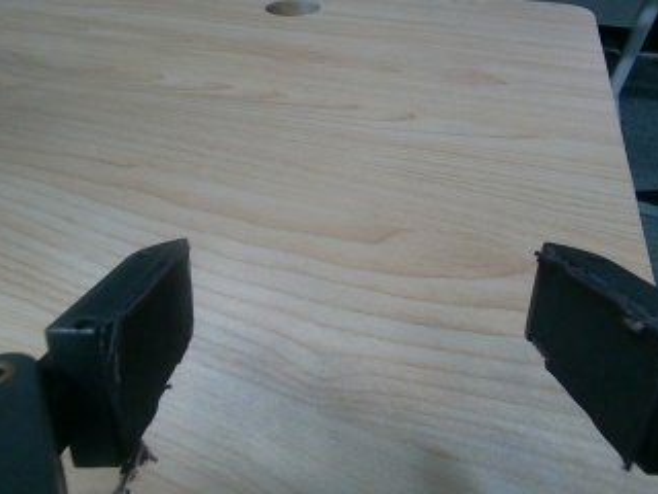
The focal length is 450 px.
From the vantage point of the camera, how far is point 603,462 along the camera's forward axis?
0.118 m

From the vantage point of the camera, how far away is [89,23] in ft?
1.209

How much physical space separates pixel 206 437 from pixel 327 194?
0.115 metres

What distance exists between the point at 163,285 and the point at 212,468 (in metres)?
0.062

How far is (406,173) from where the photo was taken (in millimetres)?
212

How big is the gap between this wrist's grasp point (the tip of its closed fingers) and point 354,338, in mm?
41

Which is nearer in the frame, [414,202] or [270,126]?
[414,202]

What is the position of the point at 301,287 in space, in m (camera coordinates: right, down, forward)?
(-0.010, 0.014, 0.161)

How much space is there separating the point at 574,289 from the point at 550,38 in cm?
33.4

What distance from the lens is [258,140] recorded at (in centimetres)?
23.3

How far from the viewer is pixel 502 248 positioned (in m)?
0.176

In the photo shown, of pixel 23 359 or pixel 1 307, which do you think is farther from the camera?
pixel 1 307

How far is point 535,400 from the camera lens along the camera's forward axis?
0.131 metres

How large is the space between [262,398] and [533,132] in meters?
0.199

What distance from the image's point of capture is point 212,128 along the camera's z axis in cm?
24.2

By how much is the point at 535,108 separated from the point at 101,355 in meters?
0.267

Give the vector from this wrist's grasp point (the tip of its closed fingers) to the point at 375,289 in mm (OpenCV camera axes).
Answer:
(11, 9, 48)

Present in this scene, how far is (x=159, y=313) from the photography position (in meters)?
0.079

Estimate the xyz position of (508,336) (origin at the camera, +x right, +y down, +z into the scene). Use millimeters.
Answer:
(58, 29, 147)

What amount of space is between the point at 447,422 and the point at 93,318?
99 millimetres

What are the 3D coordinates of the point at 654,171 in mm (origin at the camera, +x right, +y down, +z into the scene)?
(897, -207, 1249)

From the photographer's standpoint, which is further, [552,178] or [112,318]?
[552,178]

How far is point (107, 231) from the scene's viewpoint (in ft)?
0.596

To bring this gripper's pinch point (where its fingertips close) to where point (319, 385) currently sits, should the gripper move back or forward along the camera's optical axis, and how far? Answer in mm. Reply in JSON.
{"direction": "forward", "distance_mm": 21}

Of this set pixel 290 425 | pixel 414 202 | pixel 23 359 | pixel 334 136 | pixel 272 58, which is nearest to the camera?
pixel 23 359

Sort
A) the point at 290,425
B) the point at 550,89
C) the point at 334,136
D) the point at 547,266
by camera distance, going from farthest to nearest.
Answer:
the point at 550,89, the point at 334,136, the point at 290,425, the point at 547,266

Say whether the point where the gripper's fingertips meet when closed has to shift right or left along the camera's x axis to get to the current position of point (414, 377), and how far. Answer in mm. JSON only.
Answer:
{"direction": "right", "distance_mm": 20}
